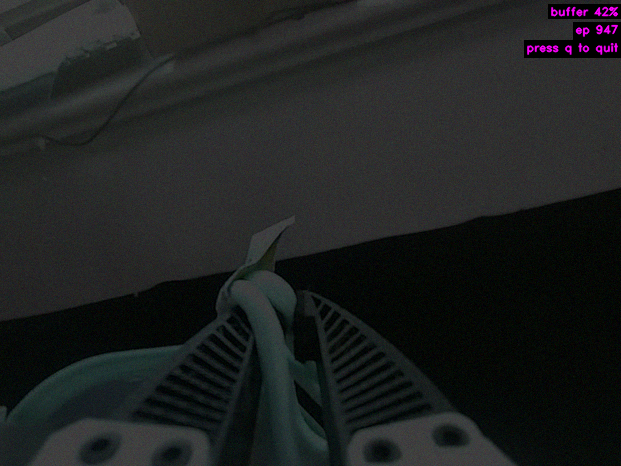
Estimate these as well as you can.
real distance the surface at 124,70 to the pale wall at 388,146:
265 millimetres
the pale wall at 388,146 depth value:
444 millimetres
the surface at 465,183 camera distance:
472 millimetres
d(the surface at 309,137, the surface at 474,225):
232 millimetres
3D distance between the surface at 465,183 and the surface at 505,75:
119 millimetres
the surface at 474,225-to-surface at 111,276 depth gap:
83 millimetres
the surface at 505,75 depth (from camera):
392 millimetres
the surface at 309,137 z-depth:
441 millimetres
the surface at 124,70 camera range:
418 millimetres
